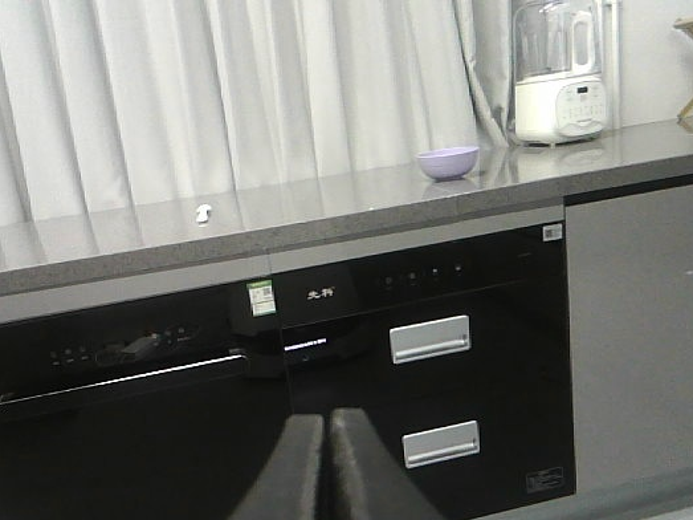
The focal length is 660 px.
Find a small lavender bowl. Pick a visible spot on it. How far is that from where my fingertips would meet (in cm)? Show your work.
Where the fingertips would meet: pixel (324, 456), depth ≈ 12.0 cm
Small lavender bowl: pixel (444, 165), depth ≈ 137.1 cm
Ahead = object depth - fingertip depth = 137.1 - 12.0 = 125.1 cm
Right of the fingertips ≈ 25.2 cm
Down from the fingertips ≈ -29.4 cm
Distance = √(ahead² + right² + down²) = √(125.1² + 25.2² + (-29.4)²) = 131.0 cm
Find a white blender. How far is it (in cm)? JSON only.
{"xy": [558, 93], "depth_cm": 165.3}
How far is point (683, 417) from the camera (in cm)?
147.7
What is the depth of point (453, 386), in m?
1.354
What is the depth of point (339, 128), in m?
1.783
